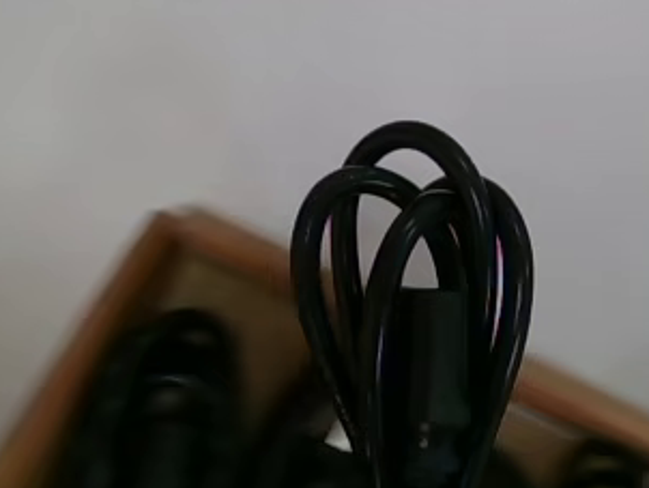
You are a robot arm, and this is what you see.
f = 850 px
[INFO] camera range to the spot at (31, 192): 273 millimetres.
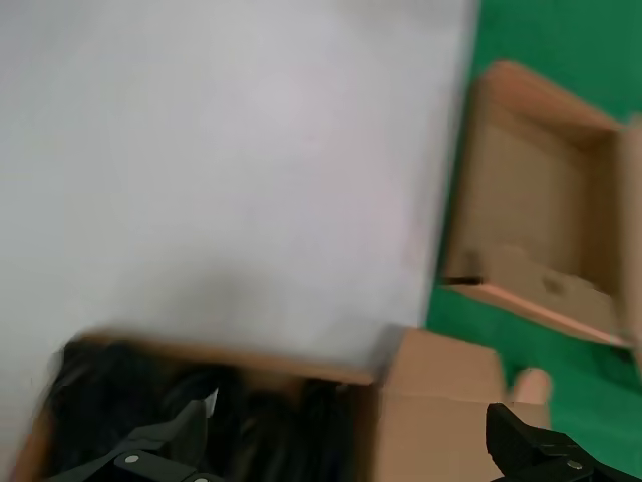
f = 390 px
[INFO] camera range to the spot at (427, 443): 313 millimetres.
